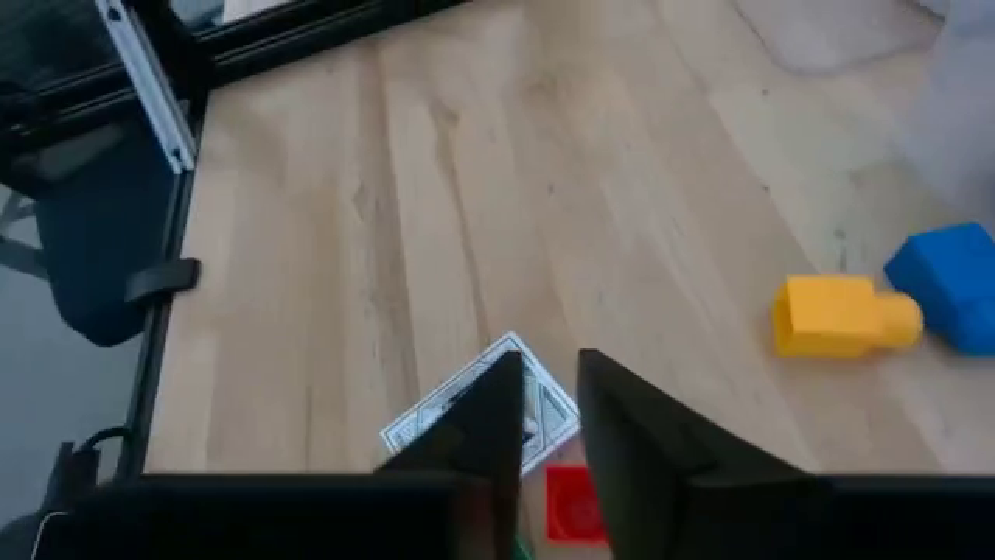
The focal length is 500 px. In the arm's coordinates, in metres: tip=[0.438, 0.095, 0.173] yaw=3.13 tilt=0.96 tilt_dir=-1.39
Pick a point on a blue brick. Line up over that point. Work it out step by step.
Blue brick: pixel (941, 266)
Where the gripper would land: (612, 501)
Gap right in the picture ≈ 0.166 m
Gap up in the picture ≈ 0.091 m
Picture right, in the arm's axes = (cos(yaw), sin(yaw)) = (cos(3.13), sin(3.13)) = (-1.000, 0.012)
Picture up, in the arm's axes = (-sin(yaw), cos(yaw)) = (-0.012, -1.000)
Move = gap right × picture right + gap up × picture up = 0.166 × (-1.000, 0.012) + 0.091 × (-0.012, -1.000) = (-0.167, -0.089) m
New position = tip + move = (0.438, 0.095) + (-0.167, -0.089) = (0.271, 0.006) m
Length of the move = √((-0.167)² + (-0.089)²) = 0.189 m
Lined up to begin with (within 0.02 m)? 0.189 ≥ 0.02, so no
